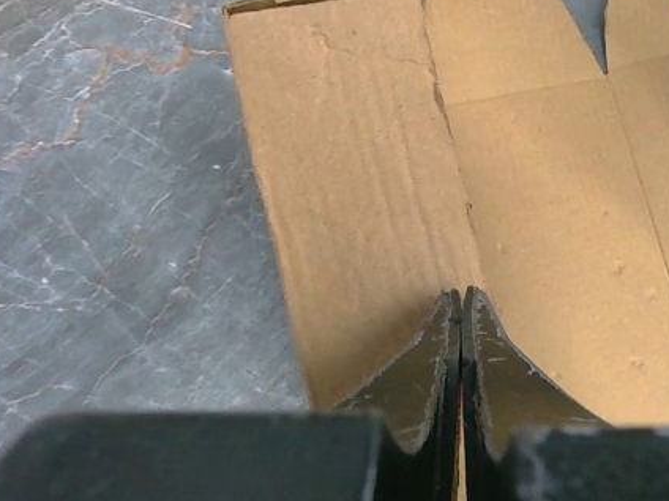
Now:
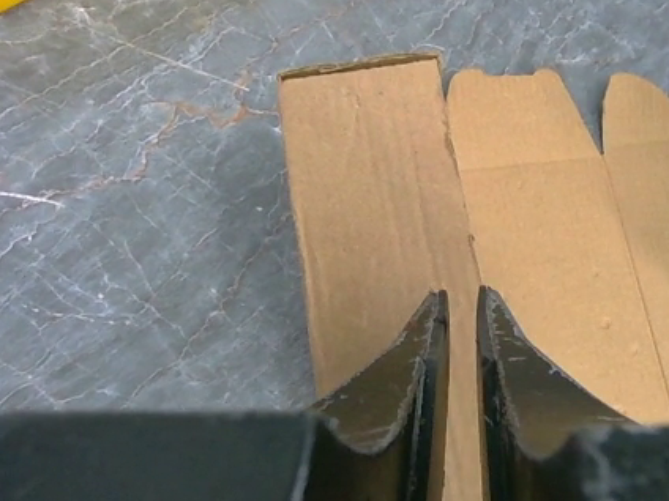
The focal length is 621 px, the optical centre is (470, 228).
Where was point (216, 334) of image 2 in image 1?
[182, 313]
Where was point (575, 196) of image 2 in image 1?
[577, 125]
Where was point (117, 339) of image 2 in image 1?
[70, 328]
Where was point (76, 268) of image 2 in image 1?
[12, 251]
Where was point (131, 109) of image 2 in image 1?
[54, 60]
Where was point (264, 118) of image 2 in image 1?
[212, 60]
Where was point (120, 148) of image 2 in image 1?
[47, 108]
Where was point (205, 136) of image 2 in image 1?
[145, 86]
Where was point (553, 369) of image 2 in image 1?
on the gripper
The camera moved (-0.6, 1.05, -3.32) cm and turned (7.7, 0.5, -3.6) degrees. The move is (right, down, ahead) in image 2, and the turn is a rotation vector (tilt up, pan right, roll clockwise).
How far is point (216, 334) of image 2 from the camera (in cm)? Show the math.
Match in image 1: (182, 313)
Lens distortion: small
Without the rotation = (182, 313) rotated by (-7.7, -0.5, 3.6) degrees = (160, 381)
Shift in x = 160 - 216 = -56 px
Pixels from centre = 160 - 470 = -310 px
Depth = (focal length * move right - pixels from centre * move ahead) / shift = (621 * (-0.6) - (-310) * (-3.32)) / (-56) = (-372.6 - 1029.2) / (-56) = -1401.8 / (-56) = 25.0 cm
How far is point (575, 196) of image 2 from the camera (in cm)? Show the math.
Match in image 1: (577, 125)
Lens distortion: small
Without the rotation = (577, 125) rotated by (-7.7, -0.5, 3.6) degrees = (574, 216)
Shift in y = 216 - 196 = 20 px
Pixels from centre = 216 - 228 = -12 px
Depth = (focal length * move down - pixels from centre * move ahead) / shift = (621 * 1.05 - (-12) * (-3.32)) / 20 = (652.05 - 39.84) / 20 = 612.21 / 20 = 30.6 cm
